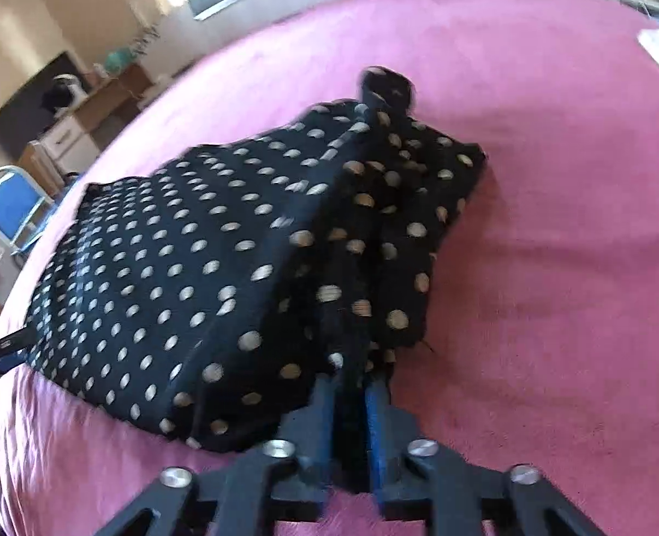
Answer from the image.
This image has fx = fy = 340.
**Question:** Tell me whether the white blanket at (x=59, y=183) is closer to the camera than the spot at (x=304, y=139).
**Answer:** I can't answer that: there isn't a white blanket in the photo.

**Question:** Checking: how far is the spot at (x=481, y=247) from the pink blanket at (x=597, y=288)? Round it. Reply in plain English.
**Answer:** From the spot at (x=481, y=247) to the pink blanket at (x=597, y=288) it is 6 cm.

